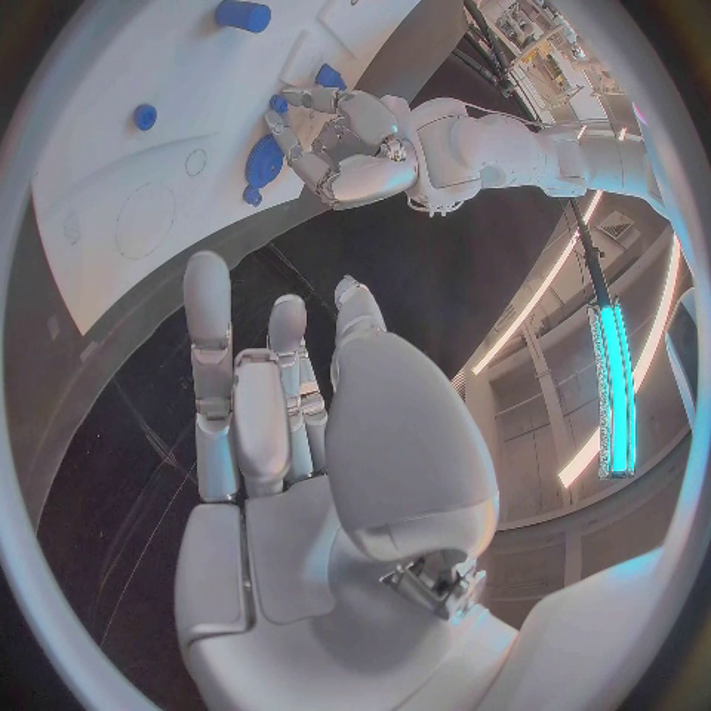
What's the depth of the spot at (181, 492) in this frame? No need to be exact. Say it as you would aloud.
fifty centimetres
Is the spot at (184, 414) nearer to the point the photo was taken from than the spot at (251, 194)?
no
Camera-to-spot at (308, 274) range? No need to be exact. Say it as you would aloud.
one hundred one centimetres
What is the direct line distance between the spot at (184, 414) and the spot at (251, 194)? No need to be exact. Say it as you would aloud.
sixty-nine centimetres
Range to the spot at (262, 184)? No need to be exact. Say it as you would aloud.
twenty-two centimetres
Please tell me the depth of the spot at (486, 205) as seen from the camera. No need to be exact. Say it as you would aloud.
sixty-eight centimetres
